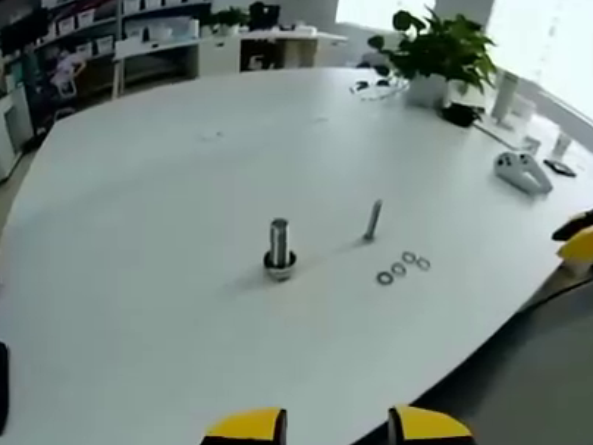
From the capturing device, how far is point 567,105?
64.86 inches

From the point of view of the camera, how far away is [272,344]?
0.28 meters

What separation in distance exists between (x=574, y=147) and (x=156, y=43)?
3372 millimetres

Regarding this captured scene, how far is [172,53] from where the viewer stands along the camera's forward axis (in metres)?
4.10

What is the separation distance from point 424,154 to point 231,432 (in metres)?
0.66

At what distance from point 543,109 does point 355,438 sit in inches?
108.11

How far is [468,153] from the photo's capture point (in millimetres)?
680

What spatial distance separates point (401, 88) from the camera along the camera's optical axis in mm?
1019

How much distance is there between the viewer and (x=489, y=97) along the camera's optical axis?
1022 millimetres

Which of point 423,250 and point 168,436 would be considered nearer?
point 168,436

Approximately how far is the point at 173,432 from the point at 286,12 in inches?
211.30

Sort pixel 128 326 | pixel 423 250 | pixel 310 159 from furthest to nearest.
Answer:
1. pixel 310 159
2. pixel 423 250
3. pixel 128 326

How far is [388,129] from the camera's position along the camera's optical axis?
2.356ft

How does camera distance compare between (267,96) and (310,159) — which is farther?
(267,96)

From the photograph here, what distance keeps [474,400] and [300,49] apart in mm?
3954

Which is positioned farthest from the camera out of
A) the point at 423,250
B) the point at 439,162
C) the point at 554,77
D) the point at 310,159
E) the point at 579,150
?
the point at 554,77

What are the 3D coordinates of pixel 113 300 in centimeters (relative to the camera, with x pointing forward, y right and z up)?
(30.3, -21.2, -7.9)

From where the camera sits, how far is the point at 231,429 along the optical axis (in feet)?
0.27

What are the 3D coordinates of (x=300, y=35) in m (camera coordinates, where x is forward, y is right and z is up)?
(3.070, -0.020, 2.125)

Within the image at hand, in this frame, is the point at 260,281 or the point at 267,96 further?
the point at 267,96

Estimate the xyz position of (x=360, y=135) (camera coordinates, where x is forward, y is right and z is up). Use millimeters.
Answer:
(666, 137, 196)

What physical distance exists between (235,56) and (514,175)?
9.440ft

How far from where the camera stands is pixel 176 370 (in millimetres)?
248
